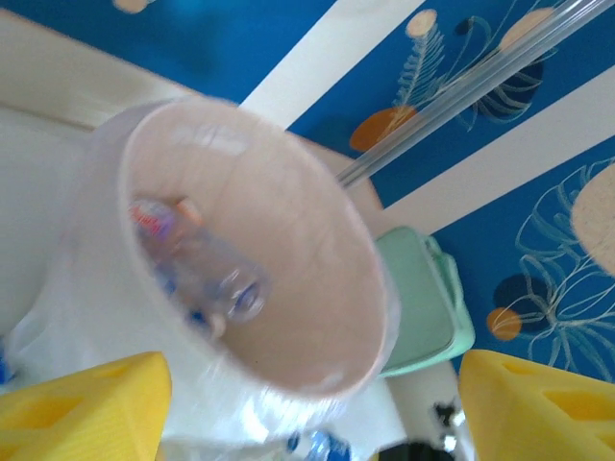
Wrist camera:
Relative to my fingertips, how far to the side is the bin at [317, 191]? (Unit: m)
0.006 right
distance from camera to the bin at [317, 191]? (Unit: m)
0.412
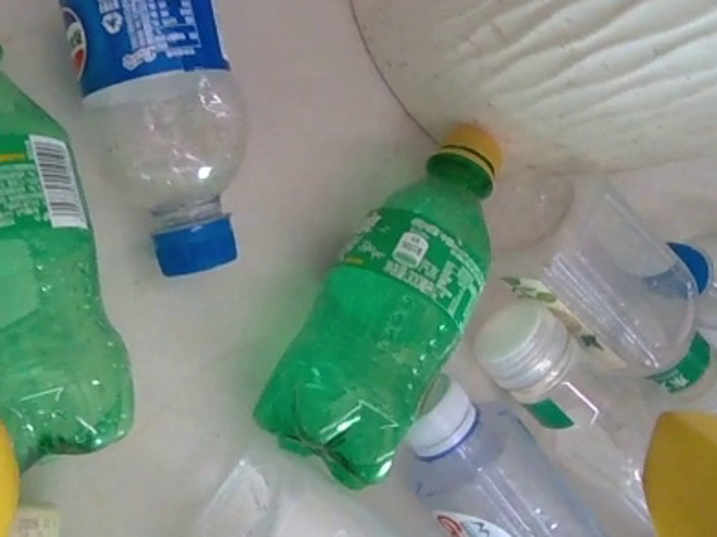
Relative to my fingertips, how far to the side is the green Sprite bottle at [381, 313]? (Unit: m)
0.021 right
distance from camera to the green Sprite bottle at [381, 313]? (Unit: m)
0.271
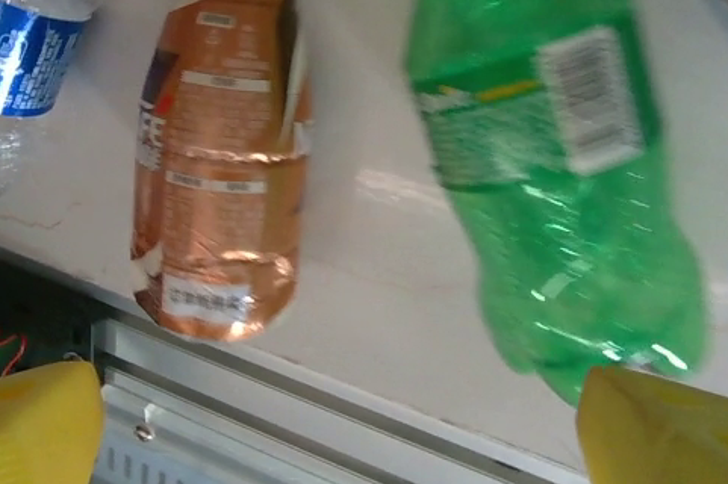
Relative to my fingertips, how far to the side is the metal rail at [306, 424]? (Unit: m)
0.015 left
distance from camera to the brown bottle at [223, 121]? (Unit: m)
0.176
